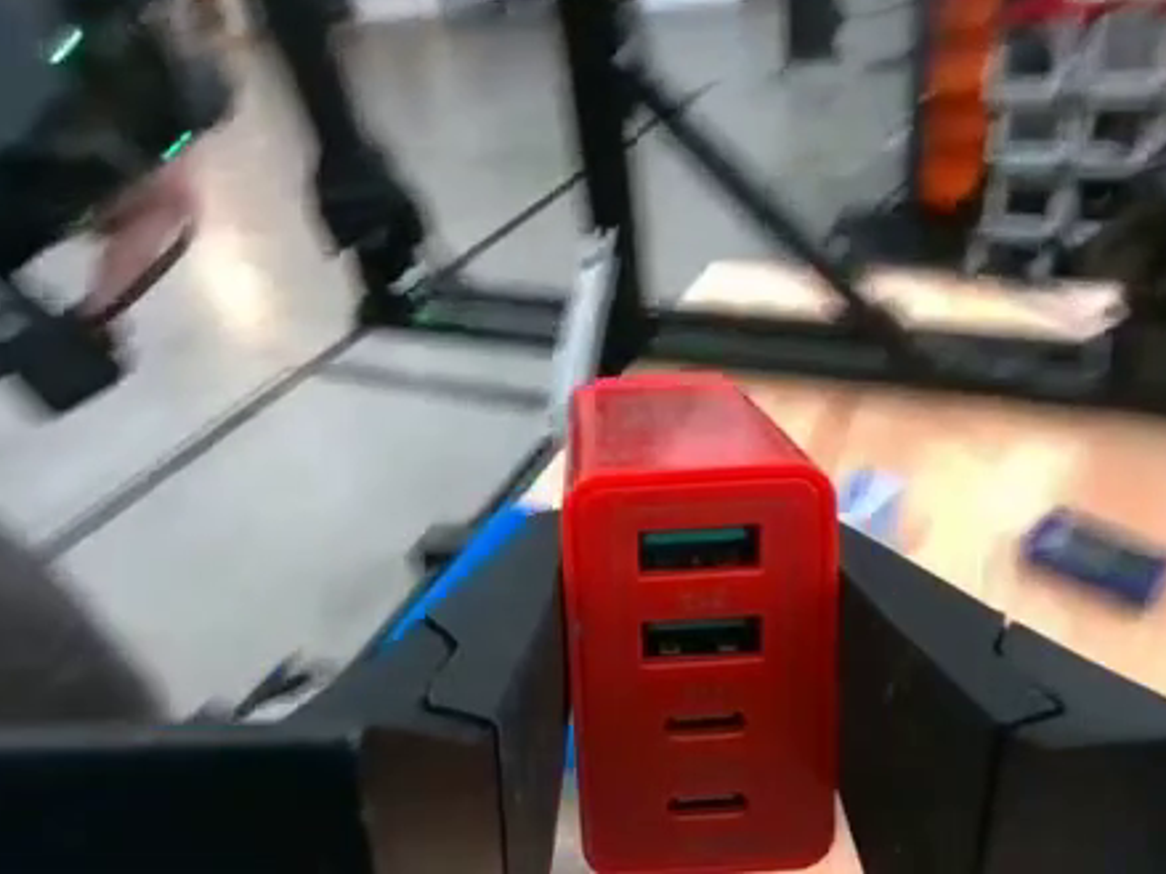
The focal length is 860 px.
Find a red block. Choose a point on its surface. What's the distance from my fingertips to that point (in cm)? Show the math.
Where the fingertips would meet: pixel (682, 545), depth ≈ 10.9 cm
Red block: pixel (697, 527), depth ≈ 8.3 cm
Forward = object depth − fingertip depth = 8.3 − 10.9 = -2.6 cm
Right of the fingertips ≈ -0.1 cm
Down from the fingertips ≈ -0.6 cm
Distance = √(forward² + right² + down²) = √((-2.6)² + (-0.1)² + (-0.6)²) = 2.7 cm
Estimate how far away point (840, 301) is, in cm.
59.7
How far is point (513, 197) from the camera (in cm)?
350.1
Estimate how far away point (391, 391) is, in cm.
251.3
